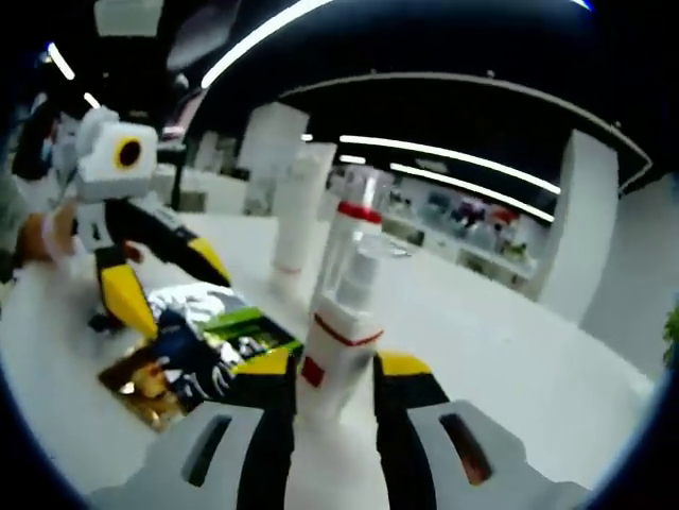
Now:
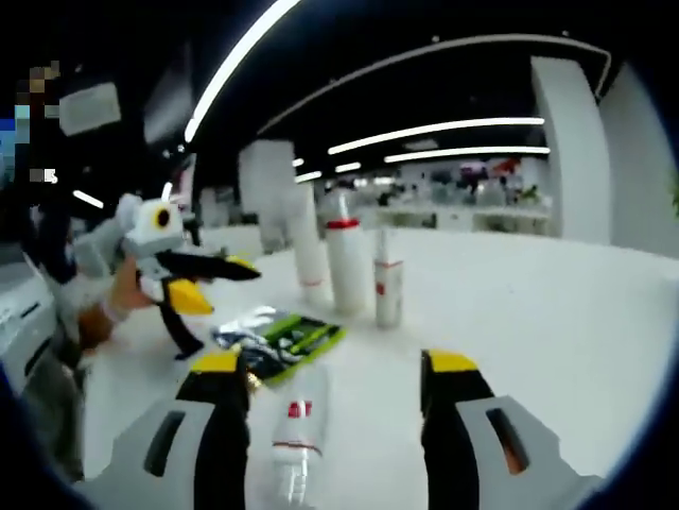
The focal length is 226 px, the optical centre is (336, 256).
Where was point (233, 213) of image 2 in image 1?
[227, 164]
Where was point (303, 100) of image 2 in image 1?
[338, 80]
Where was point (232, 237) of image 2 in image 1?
[218, 186]
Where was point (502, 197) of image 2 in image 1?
[492, 242]
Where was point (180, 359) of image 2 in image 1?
[95, 323]
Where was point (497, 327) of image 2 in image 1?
[494, 397]
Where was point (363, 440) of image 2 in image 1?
out of view
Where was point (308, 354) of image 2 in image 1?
hidden
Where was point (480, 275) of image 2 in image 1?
[475, 323]
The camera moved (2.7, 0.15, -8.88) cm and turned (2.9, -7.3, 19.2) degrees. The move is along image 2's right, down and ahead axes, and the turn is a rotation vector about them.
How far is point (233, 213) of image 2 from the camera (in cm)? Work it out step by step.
In image 1: (227, 164)
Lens distortion: too large to triangulate
Estimated depth ≈ 469.8 cm
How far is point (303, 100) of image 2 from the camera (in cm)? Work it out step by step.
In image 1: (338, 80)
Lens distortion: too large to triangulate
Estimated depth ≈ 298.6 cm
